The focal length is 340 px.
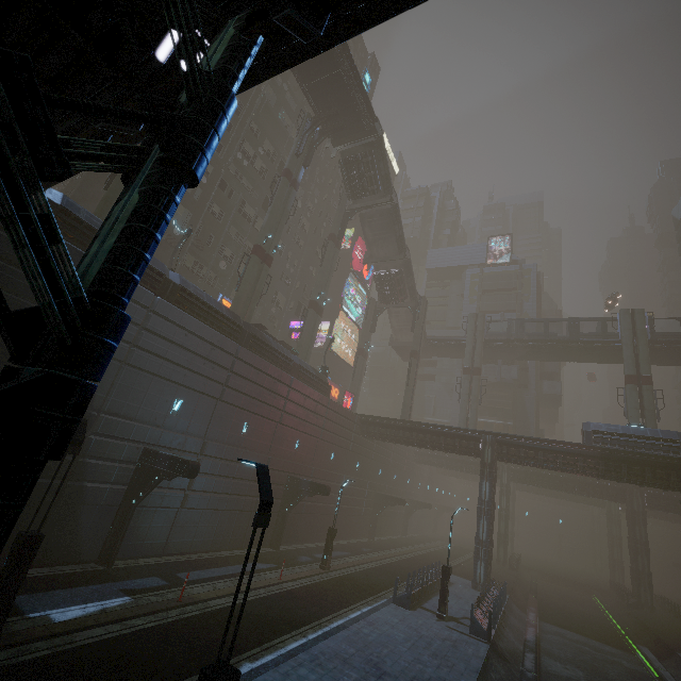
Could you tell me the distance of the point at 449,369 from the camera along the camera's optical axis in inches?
2483

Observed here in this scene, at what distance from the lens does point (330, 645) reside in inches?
497

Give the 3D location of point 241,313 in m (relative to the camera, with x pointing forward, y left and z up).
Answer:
(27.55, 8.05, 2.20)

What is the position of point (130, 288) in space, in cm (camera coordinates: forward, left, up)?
(321, 198, 49)

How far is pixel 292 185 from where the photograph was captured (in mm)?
33031

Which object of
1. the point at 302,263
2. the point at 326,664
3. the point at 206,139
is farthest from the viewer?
the point at 302,263

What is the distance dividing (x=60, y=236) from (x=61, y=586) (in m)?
15.5

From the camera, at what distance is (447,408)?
6034cm

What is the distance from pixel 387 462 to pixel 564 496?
32.4 meters

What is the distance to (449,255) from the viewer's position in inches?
2874

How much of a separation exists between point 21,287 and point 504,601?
3324 cm

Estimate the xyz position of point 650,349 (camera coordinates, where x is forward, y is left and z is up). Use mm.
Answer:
(38219, -34815, -1015)

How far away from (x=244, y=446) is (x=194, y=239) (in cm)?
1967

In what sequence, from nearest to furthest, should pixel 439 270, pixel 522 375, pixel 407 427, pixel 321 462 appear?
pixel 321 462
pixel 407 427
pixel 522 375
pixel 439 270

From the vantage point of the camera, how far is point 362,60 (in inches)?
2382

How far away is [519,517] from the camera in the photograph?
73.5 m

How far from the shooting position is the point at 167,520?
1781 cm

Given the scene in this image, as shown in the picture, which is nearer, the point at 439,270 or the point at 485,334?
the point at 485,334

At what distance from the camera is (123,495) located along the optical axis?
1566 cm

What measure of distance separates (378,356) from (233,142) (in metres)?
53.0

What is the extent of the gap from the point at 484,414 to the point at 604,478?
1079 inches

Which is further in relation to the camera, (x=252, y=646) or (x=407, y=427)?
(x=407, y=427)
